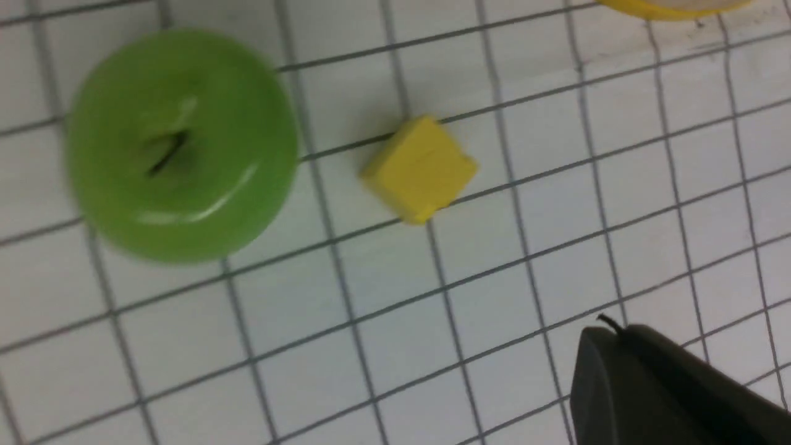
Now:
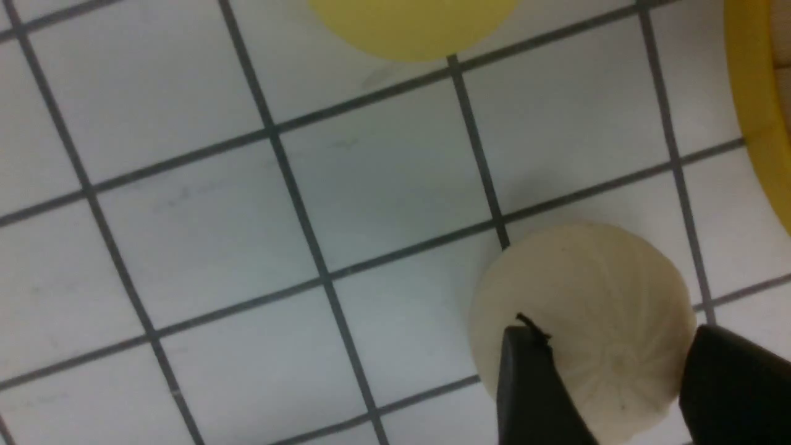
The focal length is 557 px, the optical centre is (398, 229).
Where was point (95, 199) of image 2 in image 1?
out of view
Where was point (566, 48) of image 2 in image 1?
out of view
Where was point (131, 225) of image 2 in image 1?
out of view
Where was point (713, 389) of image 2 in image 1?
on the gripper
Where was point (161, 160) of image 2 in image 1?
out of view
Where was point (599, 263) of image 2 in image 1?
out of view
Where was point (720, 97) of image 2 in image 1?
out of view
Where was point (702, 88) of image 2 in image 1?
out of view
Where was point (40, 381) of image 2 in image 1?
out of view
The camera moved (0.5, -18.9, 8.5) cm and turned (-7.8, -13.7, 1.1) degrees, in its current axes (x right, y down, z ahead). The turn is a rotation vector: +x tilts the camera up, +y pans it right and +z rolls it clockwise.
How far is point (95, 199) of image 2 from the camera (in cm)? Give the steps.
Match in image 1: out of view, so can't triangulate
Depth ≈ 13.9 cm
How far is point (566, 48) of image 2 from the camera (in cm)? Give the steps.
Match in image 1: out of view, so can't triangulate
Depth ≈ 13.8 cm
